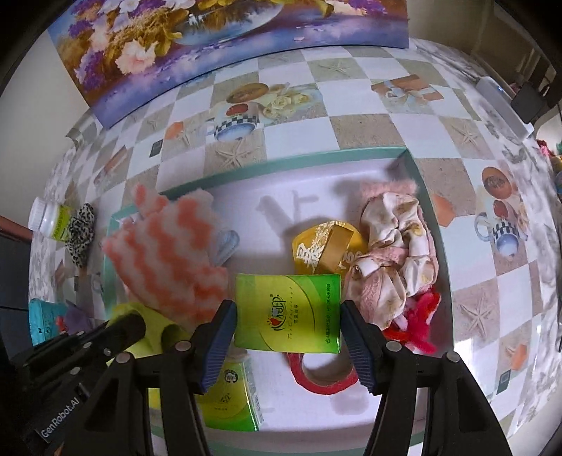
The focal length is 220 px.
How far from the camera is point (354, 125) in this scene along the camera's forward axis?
176 millimetres

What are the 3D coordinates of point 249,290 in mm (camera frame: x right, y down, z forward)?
(-20, 25, 121)

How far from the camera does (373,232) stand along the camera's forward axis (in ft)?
0.420

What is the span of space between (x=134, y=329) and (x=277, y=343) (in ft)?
0.301

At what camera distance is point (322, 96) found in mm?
190

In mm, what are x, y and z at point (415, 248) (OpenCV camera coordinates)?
(79, 1, 114)

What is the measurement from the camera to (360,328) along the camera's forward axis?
8.8 cm

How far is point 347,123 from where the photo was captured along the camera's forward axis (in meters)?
0.178

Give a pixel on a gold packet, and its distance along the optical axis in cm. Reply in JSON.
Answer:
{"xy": [326, 245], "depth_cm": 13.8}

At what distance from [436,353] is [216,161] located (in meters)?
0.253

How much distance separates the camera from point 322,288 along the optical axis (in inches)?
4.50

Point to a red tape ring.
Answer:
[323,378]

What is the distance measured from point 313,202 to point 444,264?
0.356ft

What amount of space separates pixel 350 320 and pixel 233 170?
13.1 centimetres

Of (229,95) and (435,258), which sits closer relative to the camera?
(435,258)

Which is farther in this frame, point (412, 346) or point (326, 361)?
point (326, 361)

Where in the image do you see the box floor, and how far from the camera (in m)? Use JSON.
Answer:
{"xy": [316, 196], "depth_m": 0.166}

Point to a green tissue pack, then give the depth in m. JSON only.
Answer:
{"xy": [288, 312], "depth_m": 0.114}

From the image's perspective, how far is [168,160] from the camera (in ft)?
0.688

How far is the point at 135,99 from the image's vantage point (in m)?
0.246

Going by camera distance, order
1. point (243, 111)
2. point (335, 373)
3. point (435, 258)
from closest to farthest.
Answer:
point (435, 258)
point (335, 373)
point (243, 111)
